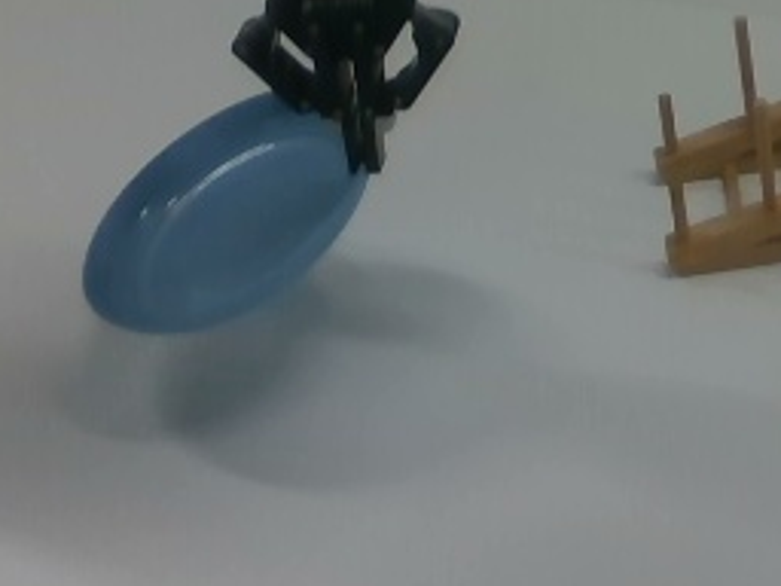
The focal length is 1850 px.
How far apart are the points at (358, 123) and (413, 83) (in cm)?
5.4
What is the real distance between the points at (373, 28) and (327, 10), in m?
0.027
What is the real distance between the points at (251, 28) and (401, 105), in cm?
9.4
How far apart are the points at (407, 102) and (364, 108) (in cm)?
2.5
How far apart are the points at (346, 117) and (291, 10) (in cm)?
7.2
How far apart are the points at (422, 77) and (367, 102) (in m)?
0.036
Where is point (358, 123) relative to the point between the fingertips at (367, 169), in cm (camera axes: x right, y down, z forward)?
-0.4, -2.7, -1.0
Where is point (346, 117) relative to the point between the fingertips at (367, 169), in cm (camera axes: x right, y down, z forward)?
-0.8, -3.1, -2.9
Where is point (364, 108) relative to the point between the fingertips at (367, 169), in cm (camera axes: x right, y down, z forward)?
0.3, -3.6, -3.4
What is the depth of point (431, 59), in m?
1.033
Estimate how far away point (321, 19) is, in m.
1.027
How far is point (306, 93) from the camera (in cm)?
105.3
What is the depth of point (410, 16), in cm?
102.6
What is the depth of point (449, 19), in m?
1.040
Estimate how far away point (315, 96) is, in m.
1.056
